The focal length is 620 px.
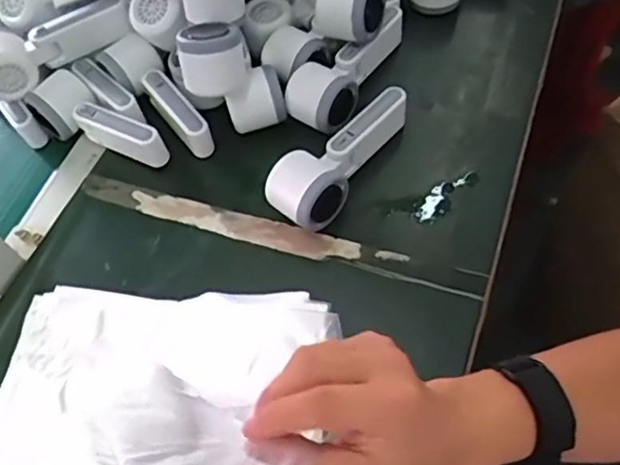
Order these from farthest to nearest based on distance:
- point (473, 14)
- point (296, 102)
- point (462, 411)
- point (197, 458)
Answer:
point (473, 14)
point (296, 102)
point (462, 411)
point (197, 458)

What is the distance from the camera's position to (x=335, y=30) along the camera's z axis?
2.055ft

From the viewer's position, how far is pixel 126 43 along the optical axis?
659 millimetres

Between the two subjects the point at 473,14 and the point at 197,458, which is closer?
the point at 197,458

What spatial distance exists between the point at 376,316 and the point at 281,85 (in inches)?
9.83

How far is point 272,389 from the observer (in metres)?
0.316

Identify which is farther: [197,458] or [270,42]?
[270,42]

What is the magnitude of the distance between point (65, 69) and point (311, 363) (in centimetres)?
48.2

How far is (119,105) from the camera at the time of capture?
0.625 m

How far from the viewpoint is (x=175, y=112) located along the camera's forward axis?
60.8cm

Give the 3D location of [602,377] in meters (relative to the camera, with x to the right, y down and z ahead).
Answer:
(0.182, 0.090, 0.385)

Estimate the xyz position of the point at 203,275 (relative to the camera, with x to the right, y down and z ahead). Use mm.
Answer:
(-97, 39, 562)

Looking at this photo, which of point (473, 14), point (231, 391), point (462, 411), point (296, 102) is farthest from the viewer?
point (473, 14)

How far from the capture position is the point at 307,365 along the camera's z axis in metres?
0.321

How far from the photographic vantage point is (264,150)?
25.26 inches

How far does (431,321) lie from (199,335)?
0.195 metres

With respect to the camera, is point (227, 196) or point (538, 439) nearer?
point (538, 439)

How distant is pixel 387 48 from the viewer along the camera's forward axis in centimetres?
66.5

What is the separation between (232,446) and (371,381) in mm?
80

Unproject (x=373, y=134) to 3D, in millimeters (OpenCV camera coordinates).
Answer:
(60, -92, 584)

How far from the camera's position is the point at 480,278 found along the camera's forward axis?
53.0 cm

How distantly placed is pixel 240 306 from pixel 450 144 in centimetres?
27.9

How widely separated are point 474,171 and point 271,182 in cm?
19.2
